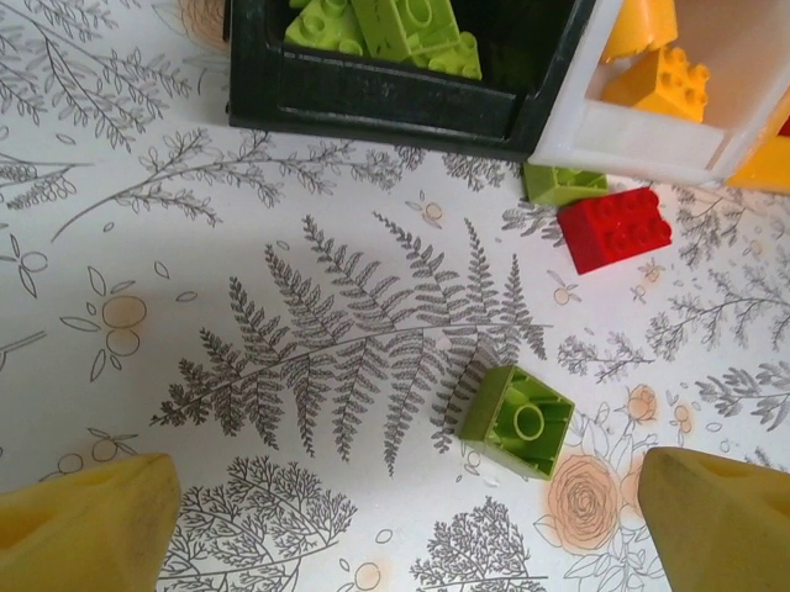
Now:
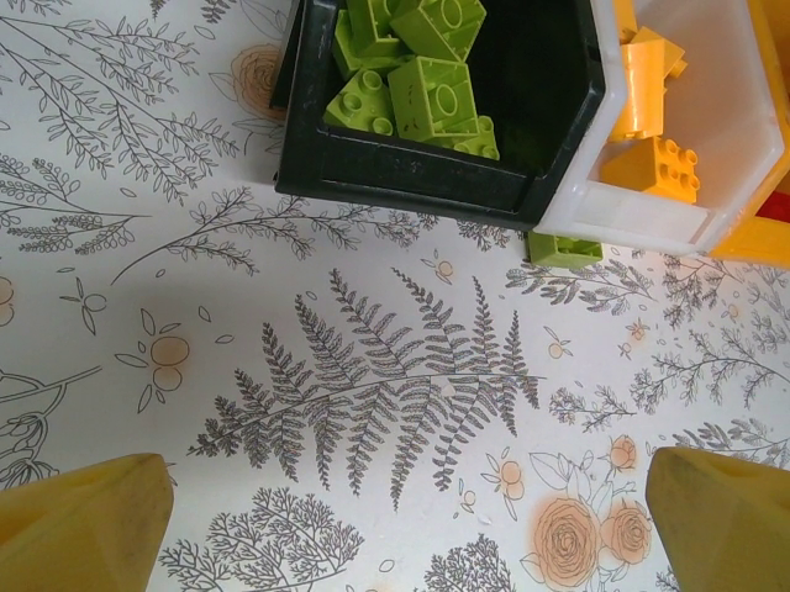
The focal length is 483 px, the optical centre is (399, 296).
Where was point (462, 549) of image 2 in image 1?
[468, 514]
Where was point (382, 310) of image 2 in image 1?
[364, 258]
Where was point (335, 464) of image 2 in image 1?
[319, 428]
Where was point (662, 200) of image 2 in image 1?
[672, 121]
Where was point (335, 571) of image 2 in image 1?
[326, 545]
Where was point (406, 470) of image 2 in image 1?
[401, 432]
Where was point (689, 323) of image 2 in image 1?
[708, 262]
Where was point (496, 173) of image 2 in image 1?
[481, 93]
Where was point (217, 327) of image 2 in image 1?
[177, 284]
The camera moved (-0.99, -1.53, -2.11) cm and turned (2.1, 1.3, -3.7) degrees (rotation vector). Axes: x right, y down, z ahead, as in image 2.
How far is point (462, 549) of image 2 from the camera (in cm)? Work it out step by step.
In image 1: (468, 514)
Lens distortion: small
Corrected for the turn = (468, 514) rotated by (-2.1, -1.3, 3.7) degrees = (443, 539)
Parallax in x = 443 - 462 = -19 px
Pixels from centre = 443 - 399 = 44 px
Depth = (focal length * move right - pixels from centre * move ahead) / parallax = (483 * (-0.99) - 44 * (-2.11)) / (-19) = (-478.17 - (-92.84)) / (-19) = -385.33 / (-19) = 20.3 cm
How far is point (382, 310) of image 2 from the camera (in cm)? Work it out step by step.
In image 1: (364, 258)
Lens distortion: small
Corrected for the turn = (364, 258) rotated by (-2.1, -1.3, 3.7) degrees = (355, 273)
Parallax in y = 273 - 310 = -37 px
Pixels from centre = 273 - 296 = -23 px
Depth = (focal length * move down - pixels from centre * move ahead) / parallax = (483 * (-1.53) - (-23) * (-2.11)) / (-37) = (-738.99 - 48.53) / (-37) = -787.52 / (-37) = 21.3 cm
